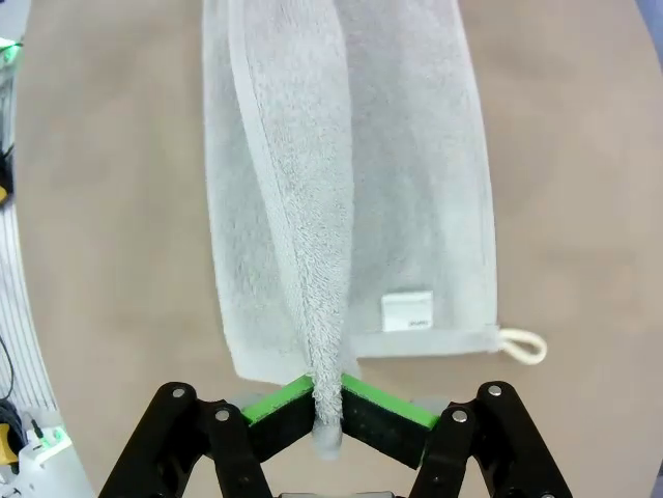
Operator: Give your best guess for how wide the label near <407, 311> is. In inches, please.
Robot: about 1.3 inches
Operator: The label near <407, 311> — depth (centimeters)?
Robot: about 23.2 centimeters
